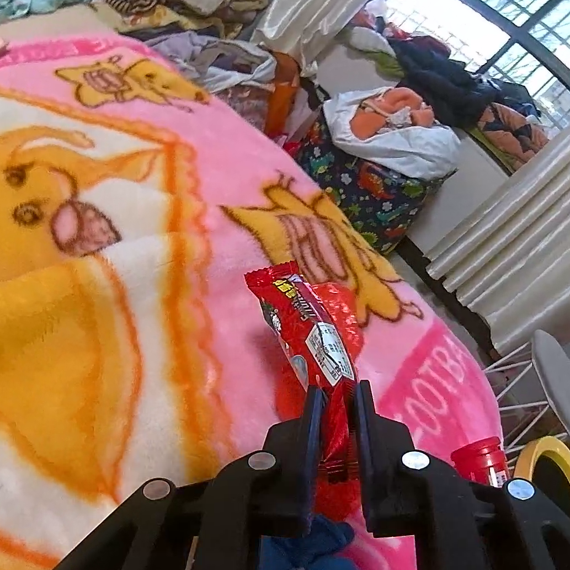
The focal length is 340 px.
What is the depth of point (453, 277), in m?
1.352
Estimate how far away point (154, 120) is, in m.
0.288
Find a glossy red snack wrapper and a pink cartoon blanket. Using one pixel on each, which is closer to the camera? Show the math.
Glossy red snack wrapper: pixel (305, 329), depth ~ 14.5 cm
Pink cartoon blanket: pixel (84, 209), depth ~ 18.0 cm
Compare the depths: 14.5 < 18.0
Answer: glossy red snack wrapper
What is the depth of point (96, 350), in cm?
13.6
